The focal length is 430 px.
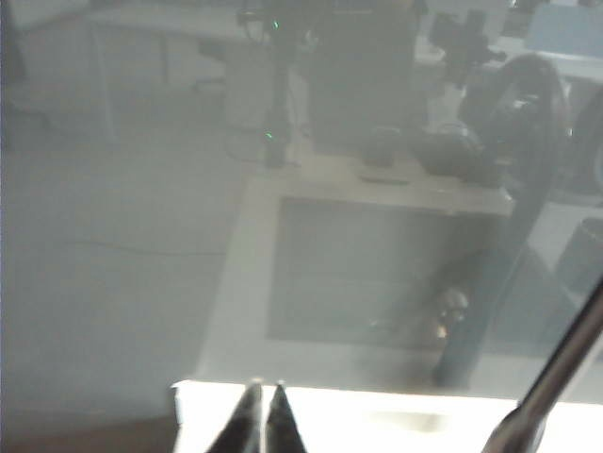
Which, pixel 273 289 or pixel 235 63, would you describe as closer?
pixel 235 63

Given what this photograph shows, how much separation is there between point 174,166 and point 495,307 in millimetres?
311

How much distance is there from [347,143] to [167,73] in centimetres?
12.9

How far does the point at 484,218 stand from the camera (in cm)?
34.6

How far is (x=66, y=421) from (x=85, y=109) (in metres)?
0.395

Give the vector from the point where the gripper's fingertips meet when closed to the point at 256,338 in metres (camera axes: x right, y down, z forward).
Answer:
(-0.043, 0.072, 0.332)

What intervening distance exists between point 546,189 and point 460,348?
0.615ft

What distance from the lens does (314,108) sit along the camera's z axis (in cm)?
29.2

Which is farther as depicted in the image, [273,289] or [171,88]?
[273,289]

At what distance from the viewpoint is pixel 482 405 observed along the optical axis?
48.0 centimetres

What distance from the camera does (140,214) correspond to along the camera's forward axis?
0.342m

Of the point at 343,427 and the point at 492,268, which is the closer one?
the point at 492,268

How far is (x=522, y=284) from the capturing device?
1.271 ft

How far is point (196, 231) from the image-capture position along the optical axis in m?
0.352

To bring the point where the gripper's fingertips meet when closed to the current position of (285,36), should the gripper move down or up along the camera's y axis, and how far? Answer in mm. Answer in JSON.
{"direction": "up", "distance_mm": 156}

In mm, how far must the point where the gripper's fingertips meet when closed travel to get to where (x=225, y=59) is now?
233

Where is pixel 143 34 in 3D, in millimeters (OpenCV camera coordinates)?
(-102, -118, 263)

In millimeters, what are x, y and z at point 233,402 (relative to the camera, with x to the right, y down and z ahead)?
(-82, 188, 462)

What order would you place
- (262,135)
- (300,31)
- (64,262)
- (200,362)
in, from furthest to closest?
(200,362), (64,262), (262,135), (300,31)

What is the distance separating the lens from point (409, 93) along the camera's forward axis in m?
0.288

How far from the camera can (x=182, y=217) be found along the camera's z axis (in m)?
0.344

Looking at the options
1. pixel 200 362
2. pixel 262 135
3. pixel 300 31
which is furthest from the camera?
pixel 200 362

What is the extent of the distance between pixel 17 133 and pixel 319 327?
0.295 metres

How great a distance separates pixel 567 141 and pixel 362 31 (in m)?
0.170

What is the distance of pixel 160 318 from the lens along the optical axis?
41.0cm

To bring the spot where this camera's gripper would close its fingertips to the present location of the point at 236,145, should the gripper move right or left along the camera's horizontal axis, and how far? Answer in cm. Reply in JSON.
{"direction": "left", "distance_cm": 4.3}

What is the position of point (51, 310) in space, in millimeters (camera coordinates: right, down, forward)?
(-241, 77, 402)
